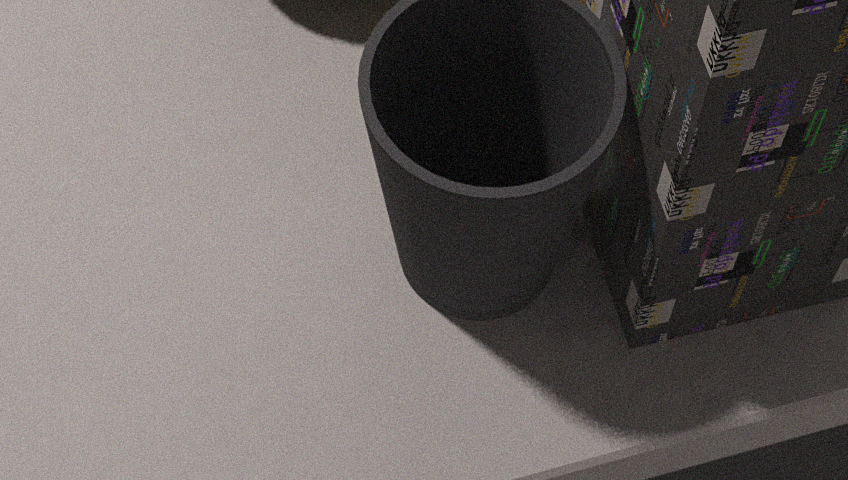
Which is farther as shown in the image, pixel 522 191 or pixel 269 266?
pixel 269 266

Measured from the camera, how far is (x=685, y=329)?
0.490m

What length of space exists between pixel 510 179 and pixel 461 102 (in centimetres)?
3.9

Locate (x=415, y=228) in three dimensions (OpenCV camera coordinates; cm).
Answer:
(-0.2, -0.3, 44.6)

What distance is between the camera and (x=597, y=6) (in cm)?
44.1

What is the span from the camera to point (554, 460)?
476 mm

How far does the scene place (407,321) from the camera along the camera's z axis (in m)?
0.496

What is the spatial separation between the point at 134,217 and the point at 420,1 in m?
0.129

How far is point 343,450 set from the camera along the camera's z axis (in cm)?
47.7

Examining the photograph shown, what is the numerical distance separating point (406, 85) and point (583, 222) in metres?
0.085

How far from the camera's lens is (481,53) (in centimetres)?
46.3

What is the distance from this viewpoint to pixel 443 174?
506mm

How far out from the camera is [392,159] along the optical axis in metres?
0.414

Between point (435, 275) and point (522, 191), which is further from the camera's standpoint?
point (435, 275)

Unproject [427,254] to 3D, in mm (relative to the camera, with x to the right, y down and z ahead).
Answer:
(1, 4, 458)

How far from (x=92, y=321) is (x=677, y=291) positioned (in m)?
0.173
